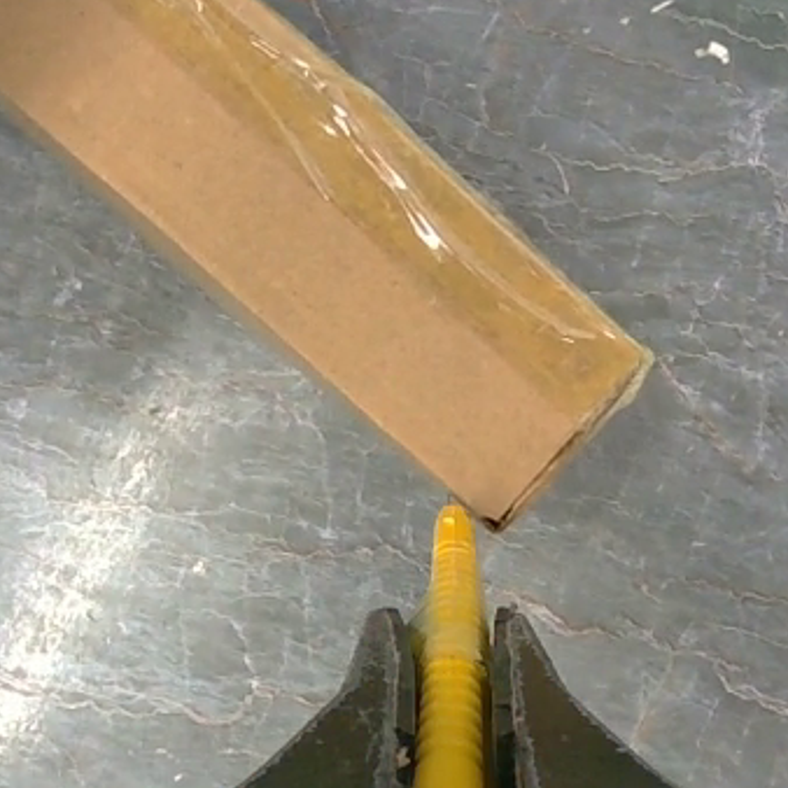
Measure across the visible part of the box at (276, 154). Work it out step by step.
Physical size: about 5.1 cm
Opposite edges: (187, 256), (346, 75)
Apparent size = sqrt((346 - 187)^2 + (256 - 75)^2) = 241 px
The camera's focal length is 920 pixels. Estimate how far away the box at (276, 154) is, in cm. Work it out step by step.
Distance from the camera = focal length * physical size / apparent size = 920 * 5.1 / 241 = 19.5 cm
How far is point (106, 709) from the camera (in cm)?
28.5
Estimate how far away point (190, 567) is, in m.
0.285
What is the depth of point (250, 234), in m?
0.191
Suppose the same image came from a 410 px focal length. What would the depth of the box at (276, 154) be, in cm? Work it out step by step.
Distance from the camera = focal length * physical size / apparent size = 410 * 5.1 / 241 = 8.7 cm
